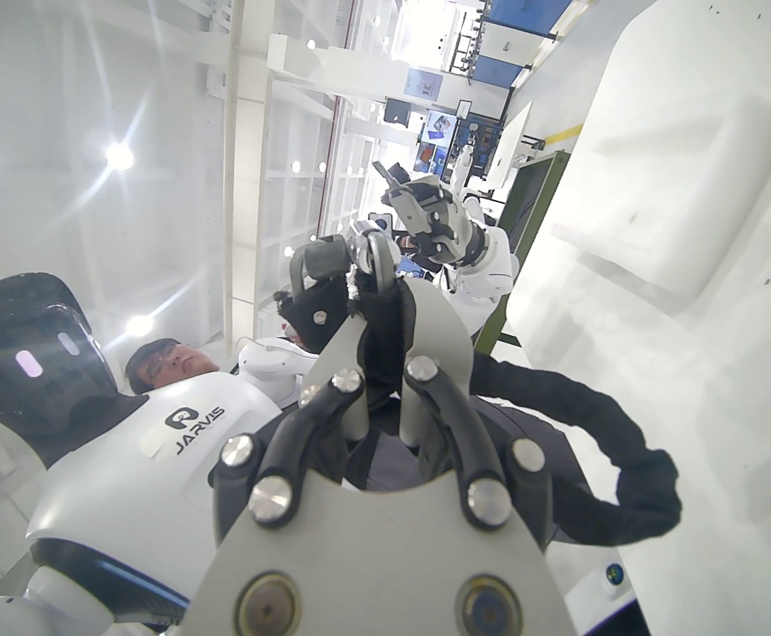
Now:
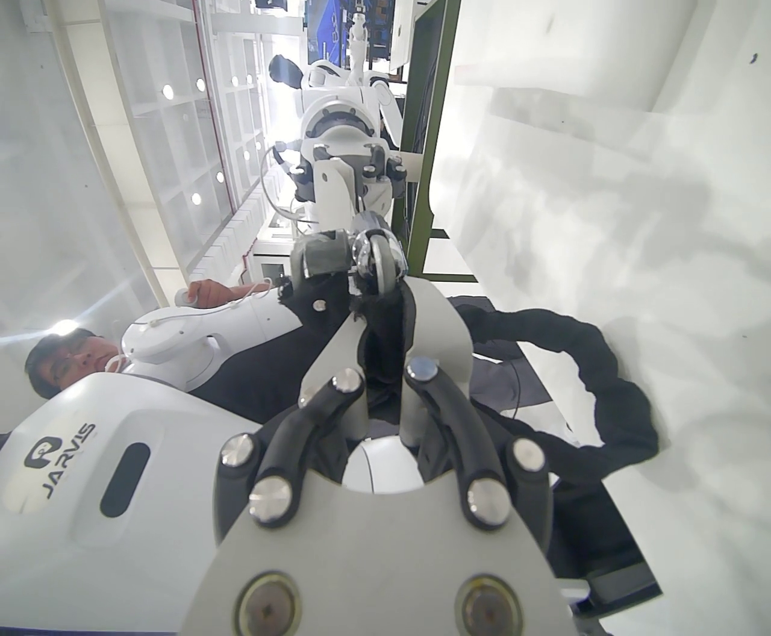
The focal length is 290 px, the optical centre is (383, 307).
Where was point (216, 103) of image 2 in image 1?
[329, 183]
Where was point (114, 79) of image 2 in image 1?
[260, 148]
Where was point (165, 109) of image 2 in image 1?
[290, 178]
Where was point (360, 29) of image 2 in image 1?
[467, 157]
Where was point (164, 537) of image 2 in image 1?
hidden
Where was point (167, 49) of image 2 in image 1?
[306, 135]
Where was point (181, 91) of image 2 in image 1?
[305, 168]
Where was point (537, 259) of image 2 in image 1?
[601, 382]
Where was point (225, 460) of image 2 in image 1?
on the gripper
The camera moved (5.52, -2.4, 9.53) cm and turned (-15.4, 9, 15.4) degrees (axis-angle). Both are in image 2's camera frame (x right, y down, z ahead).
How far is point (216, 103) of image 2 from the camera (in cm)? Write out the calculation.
Same point in image 1: (329, 183)
Lens distortion: too large to triangulate
Depth by eye ~ 493.2 cm
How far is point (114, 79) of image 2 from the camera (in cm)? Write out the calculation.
Same point in image 1: (260, 148)
Lens distortion: too large to triangulate
Depth by eye ~ 302.2 cm
